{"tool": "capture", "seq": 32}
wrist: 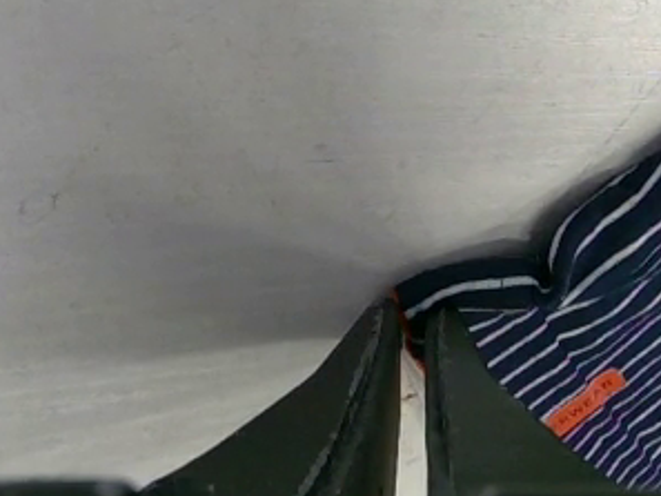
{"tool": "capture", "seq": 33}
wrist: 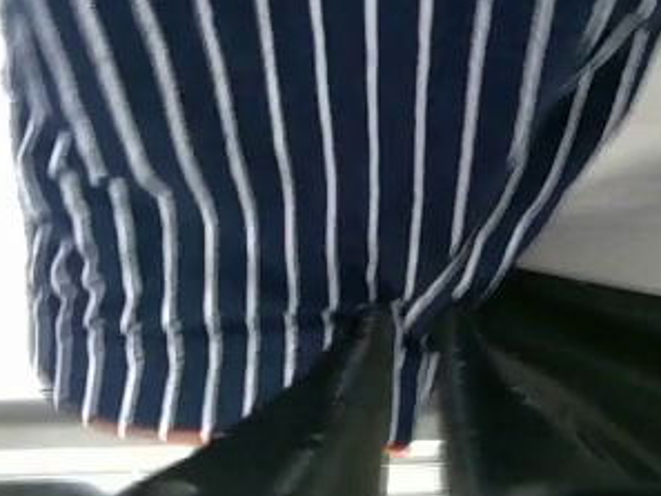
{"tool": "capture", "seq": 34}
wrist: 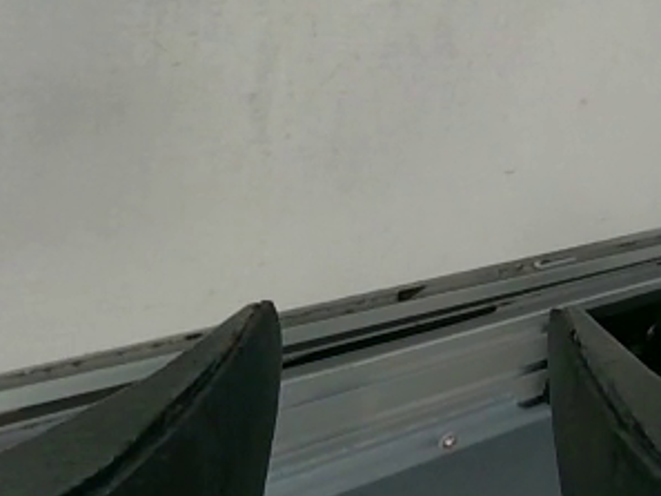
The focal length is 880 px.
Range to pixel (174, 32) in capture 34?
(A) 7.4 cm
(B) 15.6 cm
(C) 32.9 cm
C
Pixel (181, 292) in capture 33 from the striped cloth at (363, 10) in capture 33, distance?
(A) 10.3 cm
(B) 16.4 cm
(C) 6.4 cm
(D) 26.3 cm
C
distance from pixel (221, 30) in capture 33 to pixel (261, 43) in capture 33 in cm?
0.6 cm.
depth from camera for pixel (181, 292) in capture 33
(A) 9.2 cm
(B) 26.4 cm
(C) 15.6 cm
C
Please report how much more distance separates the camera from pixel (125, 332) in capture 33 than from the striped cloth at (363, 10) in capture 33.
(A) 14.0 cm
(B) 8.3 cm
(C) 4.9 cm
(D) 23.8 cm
C
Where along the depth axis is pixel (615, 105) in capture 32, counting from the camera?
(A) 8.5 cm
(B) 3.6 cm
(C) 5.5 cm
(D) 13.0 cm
D
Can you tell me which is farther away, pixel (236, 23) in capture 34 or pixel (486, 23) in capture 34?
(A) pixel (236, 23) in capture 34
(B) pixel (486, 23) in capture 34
B
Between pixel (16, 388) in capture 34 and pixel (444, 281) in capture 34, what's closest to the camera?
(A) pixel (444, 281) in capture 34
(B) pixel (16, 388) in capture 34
B
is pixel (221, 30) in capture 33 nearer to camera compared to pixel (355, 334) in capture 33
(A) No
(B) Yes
B
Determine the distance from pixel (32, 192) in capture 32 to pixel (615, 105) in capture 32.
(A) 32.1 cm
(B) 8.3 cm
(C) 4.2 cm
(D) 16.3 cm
B
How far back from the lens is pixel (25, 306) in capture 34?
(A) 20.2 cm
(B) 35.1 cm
B
